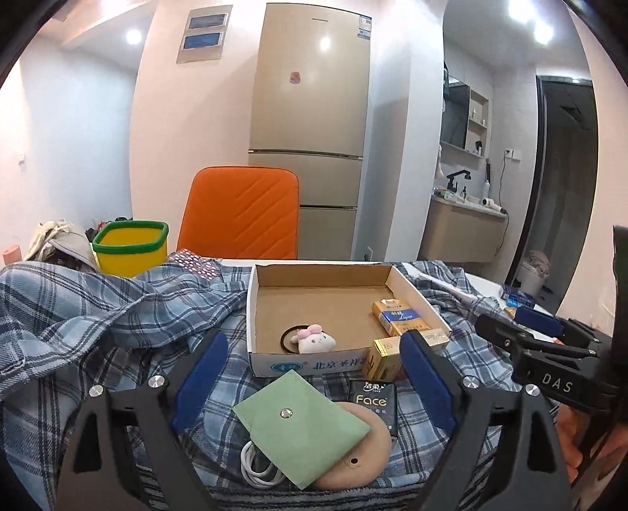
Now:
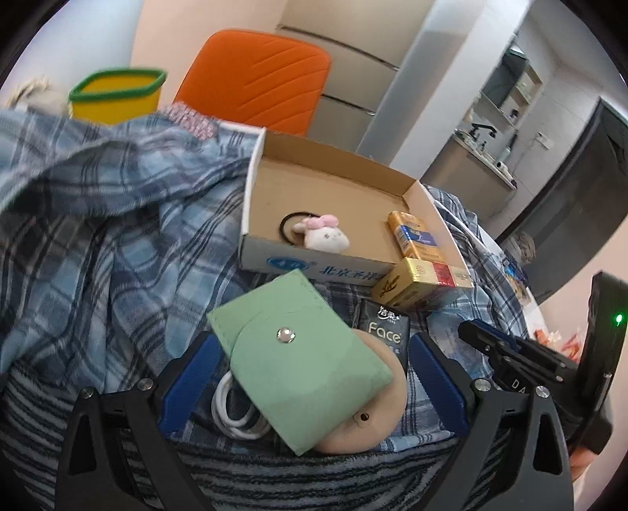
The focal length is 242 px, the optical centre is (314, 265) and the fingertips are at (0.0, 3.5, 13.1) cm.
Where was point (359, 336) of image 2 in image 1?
[341, 405]
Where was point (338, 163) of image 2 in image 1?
[320, 277]
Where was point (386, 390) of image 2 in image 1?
[368, 440]
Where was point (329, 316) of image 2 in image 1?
[317, 396]
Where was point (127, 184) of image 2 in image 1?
[161, 325]
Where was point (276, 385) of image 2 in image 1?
[283, 445]
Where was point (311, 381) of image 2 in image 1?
[307, 439]
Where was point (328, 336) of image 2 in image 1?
[317, 408]
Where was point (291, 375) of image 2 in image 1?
[293, 438]
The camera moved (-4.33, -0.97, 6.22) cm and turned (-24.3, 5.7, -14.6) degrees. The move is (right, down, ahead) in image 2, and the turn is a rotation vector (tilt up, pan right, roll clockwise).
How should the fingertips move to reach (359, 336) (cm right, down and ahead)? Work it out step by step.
In image 1: (341, 405)
Lens distortion: significant, but it mostly cancels in the depth
Without the rotation = (341, 405) rotated by (24.3, -5.7, 14.6) degrees = (295, 289)
Shift in x = 295 - 359 = -64 px
Pixels from centre = 295 - 314 = -19 px
Depth = (focal length * move right - pixels from centre * move ahead) / shift = (242 * (-4.33) - (-19) * 6.22) / (-64) = (-1047.86 - (-118.18)) / (-64) = -929.68 / (-64) = 14.5 cm
Right of the camera ~ 2.8 cm
Down from the camera ~ 4.5 cm
Offset = (right, down, depth) - fingertips = (2.8, 4.5, 14.5) - (0.0, 3.5, 13.1) = (2.8, 1.0, 1.4) cm
Would the fingertips close on that exact spot? maybe
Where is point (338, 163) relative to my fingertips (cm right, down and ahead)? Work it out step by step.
In image 1: (320, 277)
Lens distortion: small
Without the rotation = (320, 277) rotated by (24.3, -5.7, 14.6) degrees = (306, 169)
Shift in x = 306 - 338 = -32 px
Pixels from centre = 306 - 314 = -8 px
Depth = (focal length * move right - pixels from centre * move ahead) / shift = (242 * (-4.33) - (-8) * 6.22) / (-32) = (-1047.86 - (-49.76)) / (-32) = -998.1 / (-32) = 31.2 cm
Right of the camera ~ 3.4 cm
Down from the camera ~ -14.0 cm
Offset = (right, down, depth) - fingertips = (3.4, -14.0, 31.2) - (0.0, 3.5, 13.1) = (3.4, -17.5, 18.1) cm
Would the fingertips close on that exact spot? no
